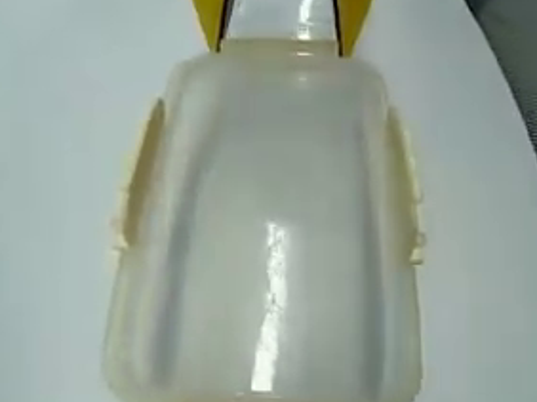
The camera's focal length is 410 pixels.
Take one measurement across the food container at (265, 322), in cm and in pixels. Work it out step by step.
Real size ≈ 15.2 cm
Edges: (120, 262), (413, 266)
Size in the image = sqrt((413 - 120)^2 + (266 - 262)^2) = 293 px
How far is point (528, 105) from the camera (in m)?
0.297
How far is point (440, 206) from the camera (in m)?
0.228
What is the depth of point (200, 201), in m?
0.211
